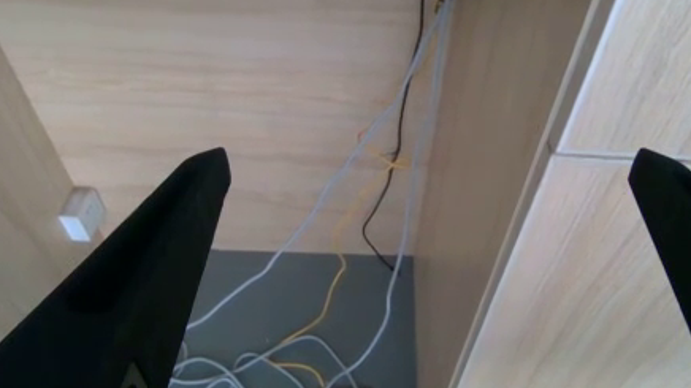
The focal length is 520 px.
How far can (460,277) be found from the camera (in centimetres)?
67.3

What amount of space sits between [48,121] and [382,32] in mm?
660

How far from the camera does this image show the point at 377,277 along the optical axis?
4.027 ft

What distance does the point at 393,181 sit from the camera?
107.3 cm

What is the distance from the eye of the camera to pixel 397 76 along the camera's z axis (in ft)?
2.955

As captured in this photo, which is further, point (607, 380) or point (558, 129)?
point (607, 380)

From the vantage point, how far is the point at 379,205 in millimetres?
1132

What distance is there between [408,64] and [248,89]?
290 millimetres

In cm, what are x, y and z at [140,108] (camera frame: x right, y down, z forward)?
(-37.4, -15.7, 100.6)

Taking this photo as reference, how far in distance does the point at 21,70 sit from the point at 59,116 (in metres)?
0.103

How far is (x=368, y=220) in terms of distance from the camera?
117.2 cm

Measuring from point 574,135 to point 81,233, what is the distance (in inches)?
42.02

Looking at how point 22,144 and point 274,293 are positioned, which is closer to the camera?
point 22,144

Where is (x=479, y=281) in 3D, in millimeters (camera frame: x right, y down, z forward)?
(149, 98, 571)

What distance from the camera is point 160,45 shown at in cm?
90.5

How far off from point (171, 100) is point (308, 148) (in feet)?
0.858

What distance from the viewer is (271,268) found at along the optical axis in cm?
125.8

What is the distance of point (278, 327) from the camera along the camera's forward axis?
117.1 centimetres

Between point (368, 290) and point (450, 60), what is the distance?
0.606m

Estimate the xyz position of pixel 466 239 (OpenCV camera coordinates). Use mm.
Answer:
(153, 59, 648)

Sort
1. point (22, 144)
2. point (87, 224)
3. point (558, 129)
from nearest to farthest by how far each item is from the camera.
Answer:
1. point (558, 129)
2. point (22, 144)
3. point (87, 224)

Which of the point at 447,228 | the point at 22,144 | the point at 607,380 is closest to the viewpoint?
the point at 607,380

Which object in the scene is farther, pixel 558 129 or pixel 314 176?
pixel 314 176
